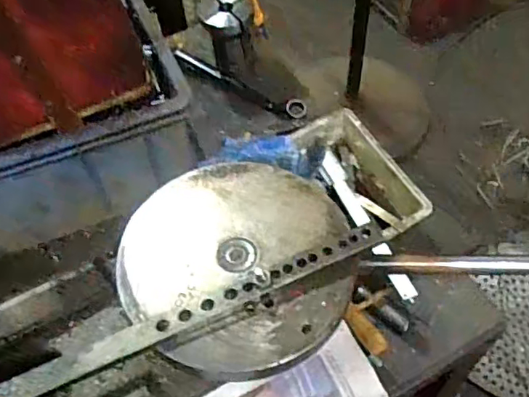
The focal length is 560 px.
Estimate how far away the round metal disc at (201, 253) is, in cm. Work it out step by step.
Edges: (115, 275), (354, 277)
True size parallel to the image plane ≈ 19.5 cm
Size in pixels = √((354 − 115)² + (277 − 275)²) = 239 px
Distance = focal length × true size / size in pixels = 560 × 19.5 / 239 = 45.7 cm
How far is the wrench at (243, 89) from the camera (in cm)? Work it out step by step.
Edges: (176, 58), (307, 114)
True size parallel to the image plane ≈ 19.3 cm
Size in pixels = √((307 − 176)² + (114 − 58)²) = 142 px
Distance = focal length × true size / size in pixels = 560 × 19.3 / 142 = 76.1 cm
